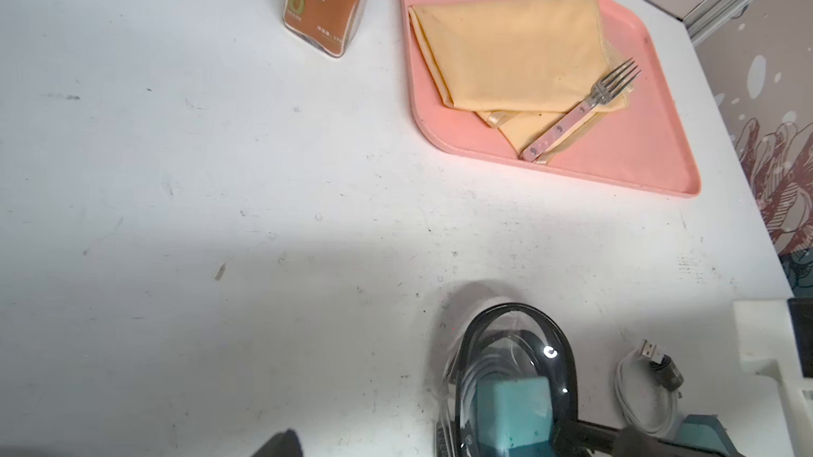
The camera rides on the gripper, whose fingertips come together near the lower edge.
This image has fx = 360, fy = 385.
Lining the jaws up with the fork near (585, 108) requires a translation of 13 cm right and 4 cm up.
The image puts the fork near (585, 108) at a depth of 36 cm.
